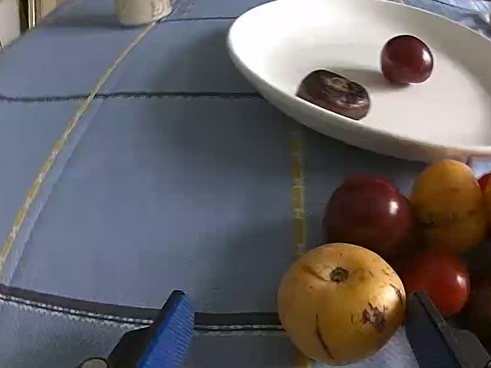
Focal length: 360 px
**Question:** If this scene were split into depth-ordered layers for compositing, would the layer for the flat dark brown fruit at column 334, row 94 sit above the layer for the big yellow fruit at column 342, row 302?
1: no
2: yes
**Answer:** 1: no

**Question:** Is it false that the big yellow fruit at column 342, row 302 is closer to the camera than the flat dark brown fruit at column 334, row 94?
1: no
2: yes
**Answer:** 1: no

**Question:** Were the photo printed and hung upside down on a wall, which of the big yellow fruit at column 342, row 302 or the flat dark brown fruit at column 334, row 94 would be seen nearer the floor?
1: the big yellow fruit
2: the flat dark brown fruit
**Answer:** 2: the flat dark brown fruit

